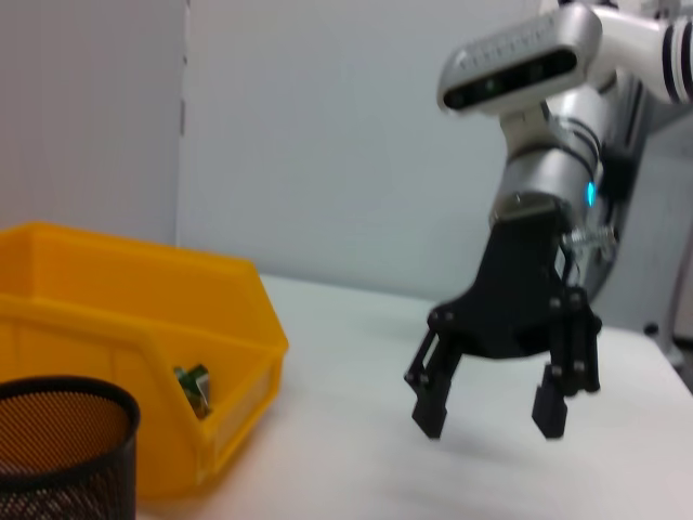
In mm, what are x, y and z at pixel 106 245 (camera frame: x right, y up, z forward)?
(-176, 13, 503)

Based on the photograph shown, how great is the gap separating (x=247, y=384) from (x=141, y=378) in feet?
0.27

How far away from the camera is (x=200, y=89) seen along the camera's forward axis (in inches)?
32.16

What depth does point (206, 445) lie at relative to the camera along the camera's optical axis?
37.0 cm

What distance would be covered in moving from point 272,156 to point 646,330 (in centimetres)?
166.6

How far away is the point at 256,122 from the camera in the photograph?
815mm

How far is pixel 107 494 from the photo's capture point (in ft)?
0.92

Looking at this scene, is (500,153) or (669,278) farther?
(669,278)

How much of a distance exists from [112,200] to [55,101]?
0.475 ft

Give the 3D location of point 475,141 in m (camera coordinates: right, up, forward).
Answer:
(0.160, 0.142, 0.771)

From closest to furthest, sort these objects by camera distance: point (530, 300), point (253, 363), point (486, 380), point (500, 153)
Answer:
point (530, 300) → point (253, 363) → point (486, 380) → point (500, 153)

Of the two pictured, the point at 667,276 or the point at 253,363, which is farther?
the point at 667,276

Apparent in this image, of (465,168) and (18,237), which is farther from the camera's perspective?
(465,168)

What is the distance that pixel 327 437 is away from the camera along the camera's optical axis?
1.615 ft

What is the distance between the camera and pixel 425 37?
754 mm

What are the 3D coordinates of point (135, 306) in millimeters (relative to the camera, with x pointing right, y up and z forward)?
(-155, -33, 506)

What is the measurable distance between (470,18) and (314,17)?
0.18m

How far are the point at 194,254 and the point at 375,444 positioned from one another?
19.5 centimetres

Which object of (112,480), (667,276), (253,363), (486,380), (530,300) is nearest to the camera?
(112,480)

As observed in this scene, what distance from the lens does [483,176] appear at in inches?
30.68

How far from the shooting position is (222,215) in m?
0.85

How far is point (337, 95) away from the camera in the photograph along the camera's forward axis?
78.9 cm

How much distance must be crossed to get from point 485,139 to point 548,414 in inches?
18.38
